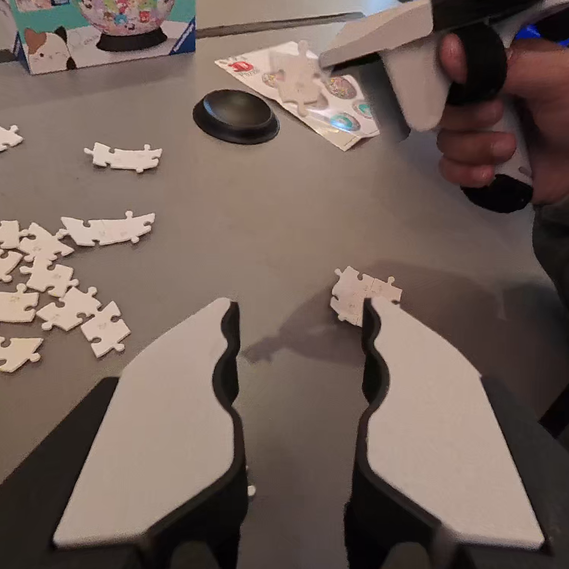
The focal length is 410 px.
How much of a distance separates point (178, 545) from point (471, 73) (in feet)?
0.786

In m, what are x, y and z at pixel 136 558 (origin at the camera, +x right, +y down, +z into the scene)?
(-0.022, 0.041, 0.058)

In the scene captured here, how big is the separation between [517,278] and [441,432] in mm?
365

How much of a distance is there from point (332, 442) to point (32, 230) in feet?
0.868

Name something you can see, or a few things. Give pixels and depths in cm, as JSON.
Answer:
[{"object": "grey table", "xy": [292, 213], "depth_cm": 38.6}, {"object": "black round stand", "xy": [236, 115], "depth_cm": 45.0}, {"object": "leaflet", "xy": [345, 113], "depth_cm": 52.3}]

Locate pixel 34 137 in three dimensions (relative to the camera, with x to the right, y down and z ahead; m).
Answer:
(-0.218, -0.123, 0.393)

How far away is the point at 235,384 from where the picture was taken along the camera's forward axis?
0.361 ft

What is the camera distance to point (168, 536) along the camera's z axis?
6.0cm

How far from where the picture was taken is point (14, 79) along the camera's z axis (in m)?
0.444

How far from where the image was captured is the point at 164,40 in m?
0.519

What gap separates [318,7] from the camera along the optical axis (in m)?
0.730

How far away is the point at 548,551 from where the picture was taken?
5.3 centimetres

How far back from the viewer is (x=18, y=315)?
0.271 meters

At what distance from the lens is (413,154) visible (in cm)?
49.1
